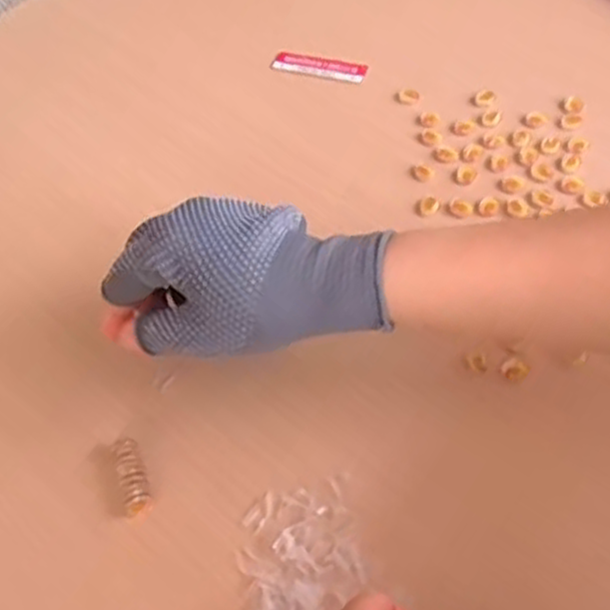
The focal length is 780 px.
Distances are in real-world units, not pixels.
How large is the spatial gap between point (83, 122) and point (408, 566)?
0.379 metres

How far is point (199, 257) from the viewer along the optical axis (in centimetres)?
35.9

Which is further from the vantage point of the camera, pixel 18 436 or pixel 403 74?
pixel 403 74

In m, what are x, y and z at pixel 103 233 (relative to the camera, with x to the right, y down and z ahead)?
(-0.128, -0.046, 0.495)

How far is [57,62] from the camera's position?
597 mm

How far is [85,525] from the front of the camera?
1.293 feet

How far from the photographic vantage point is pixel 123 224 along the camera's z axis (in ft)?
1.634

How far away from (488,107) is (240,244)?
0.248 meters

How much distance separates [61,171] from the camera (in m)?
0.529

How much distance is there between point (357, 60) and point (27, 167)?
248mm

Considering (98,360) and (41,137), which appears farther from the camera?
(41,137)

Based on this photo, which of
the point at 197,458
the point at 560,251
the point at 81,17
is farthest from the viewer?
the point at 81,17

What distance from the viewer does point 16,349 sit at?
0.451 metres

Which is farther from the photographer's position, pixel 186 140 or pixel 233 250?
pixel 186 140

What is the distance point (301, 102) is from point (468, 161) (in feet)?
0.422

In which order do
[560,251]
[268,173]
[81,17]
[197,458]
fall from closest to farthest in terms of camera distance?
[560,251]
[197,458]
[268,173]
[81,17]

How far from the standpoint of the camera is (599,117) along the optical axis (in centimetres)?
50.3

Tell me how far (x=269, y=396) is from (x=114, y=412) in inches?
3.29

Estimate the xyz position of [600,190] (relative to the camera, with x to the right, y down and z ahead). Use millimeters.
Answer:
(183, -71, 477)

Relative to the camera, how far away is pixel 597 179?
1.578 feet

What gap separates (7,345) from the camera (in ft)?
1.484

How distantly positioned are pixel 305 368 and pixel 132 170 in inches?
7.91

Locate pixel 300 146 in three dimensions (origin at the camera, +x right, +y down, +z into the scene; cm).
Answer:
(-0.3, -10.8, 52.2)
